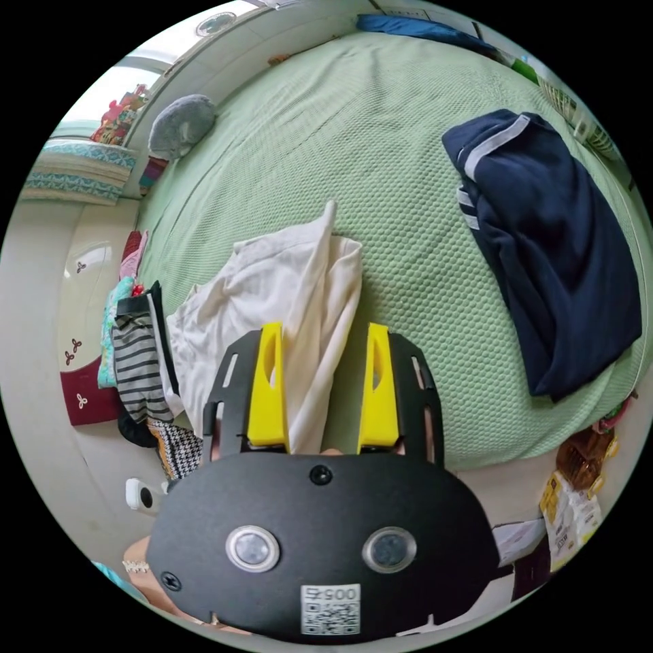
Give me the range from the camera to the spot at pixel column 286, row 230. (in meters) The camera is 0.234 m from the spot at pixel column 286, row 230.
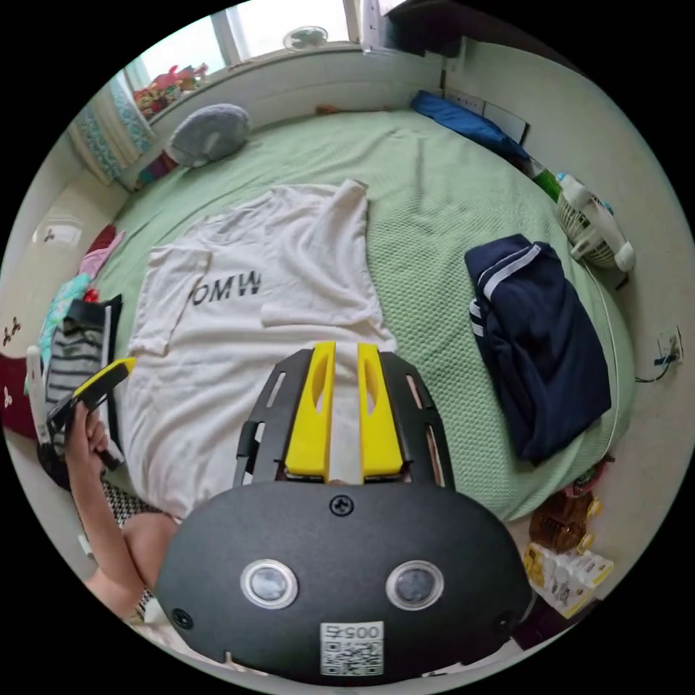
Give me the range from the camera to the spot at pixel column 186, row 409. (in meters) The camera is 0.259 m from the spot at pixel column 186, row 409.
